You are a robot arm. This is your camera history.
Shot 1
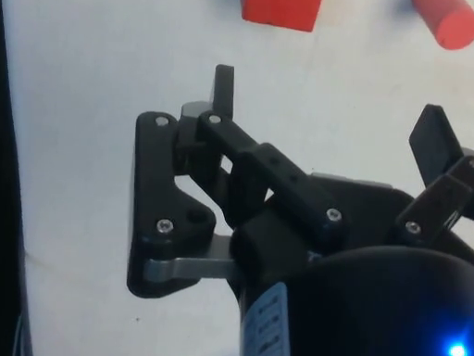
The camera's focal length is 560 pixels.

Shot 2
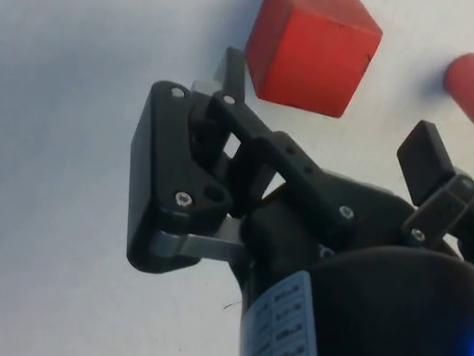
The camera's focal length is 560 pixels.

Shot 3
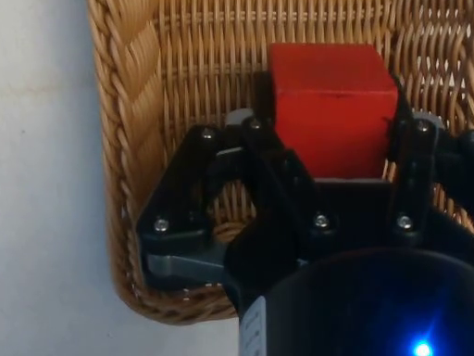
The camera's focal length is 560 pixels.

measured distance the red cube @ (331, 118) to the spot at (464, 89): 4.4 inches
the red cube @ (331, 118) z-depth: 8.0 inches
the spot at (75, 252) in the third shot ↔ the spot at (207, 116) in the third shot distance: 4.3 inches
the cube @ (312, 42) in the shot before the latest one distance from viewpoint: 10.5 inches
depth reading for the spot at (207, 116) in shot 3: 11.9 inches
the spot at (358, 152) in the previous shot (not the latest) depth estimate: 14.8 inches
